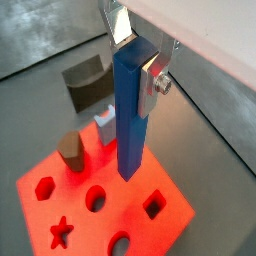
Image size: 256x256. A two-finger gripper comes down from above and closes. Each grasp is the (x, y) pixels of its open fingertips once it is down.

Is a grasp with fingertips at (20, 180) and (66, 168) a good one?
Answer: No

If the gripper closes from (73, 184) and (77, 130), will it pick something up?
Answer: Yes

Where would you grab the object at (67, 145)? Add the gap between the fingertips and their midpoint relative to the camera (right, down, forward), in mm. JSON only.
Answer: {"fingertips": [[58, 167], [89, 142]], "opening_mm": 64, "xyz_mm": [-93, 36, 289]}

